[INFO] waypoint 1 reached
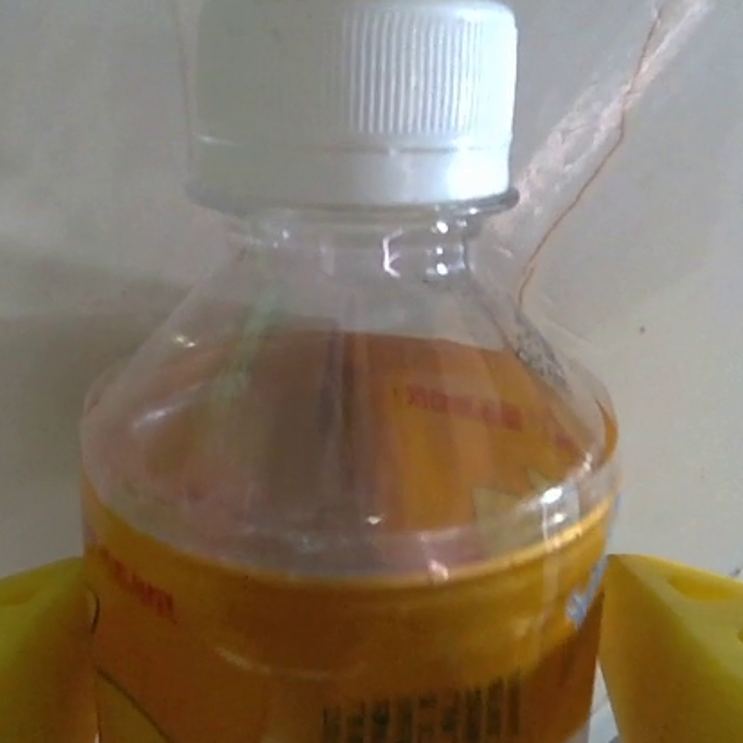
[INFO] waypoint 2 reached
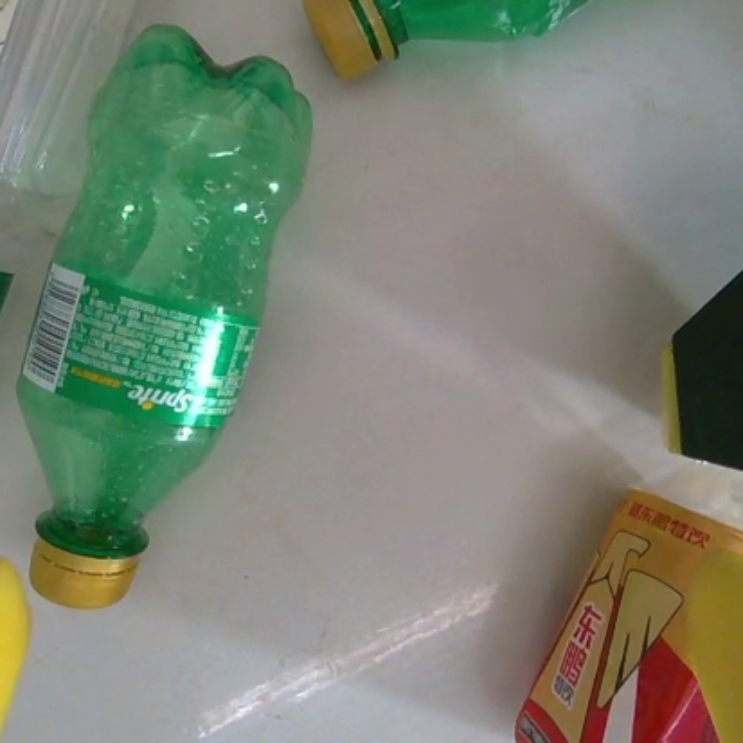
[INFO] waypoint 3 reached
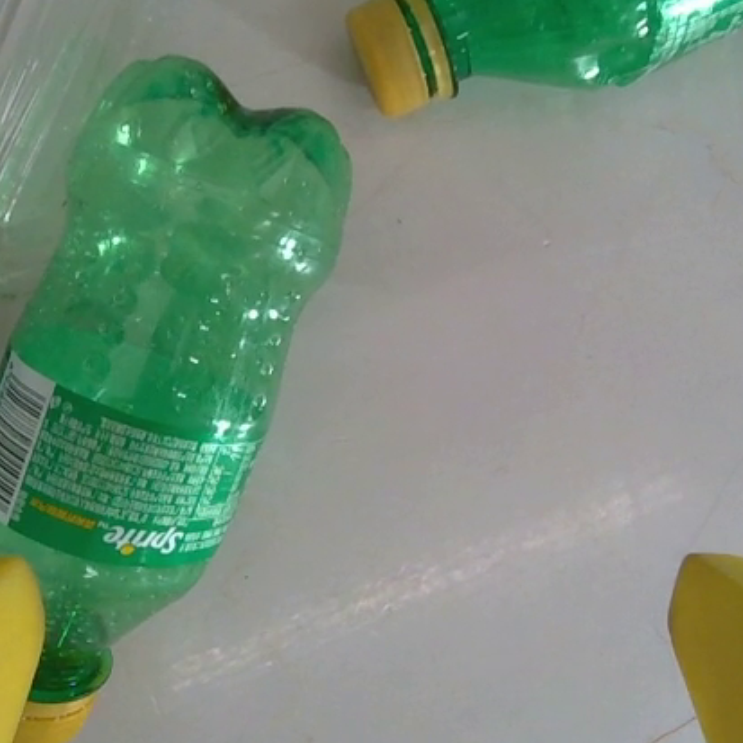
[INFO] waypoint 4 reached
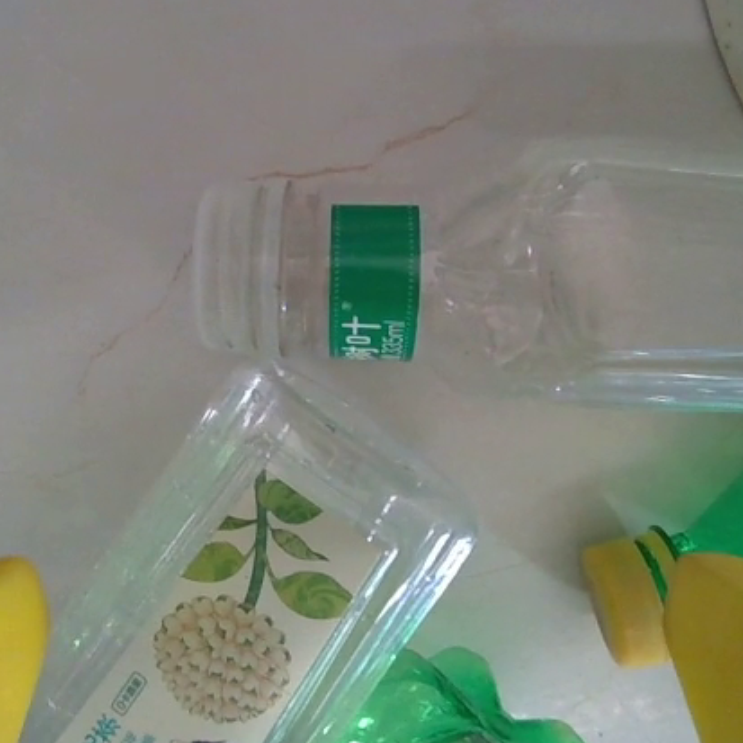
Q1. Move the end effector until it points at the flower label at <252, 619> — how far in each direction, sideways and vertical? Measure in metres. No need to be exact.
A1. 0.02 m left; 0.03 m down

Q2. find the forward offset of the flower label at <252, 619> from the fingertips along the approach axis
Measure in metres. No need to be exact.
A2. 0.02 m

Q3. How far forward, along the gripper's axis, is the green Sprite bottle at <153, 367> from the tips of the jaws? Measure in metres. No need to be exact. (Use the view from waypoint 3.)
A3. 0.05 m

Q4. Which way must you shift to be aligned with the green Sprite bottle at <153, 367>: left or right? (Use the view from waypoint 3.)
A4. left

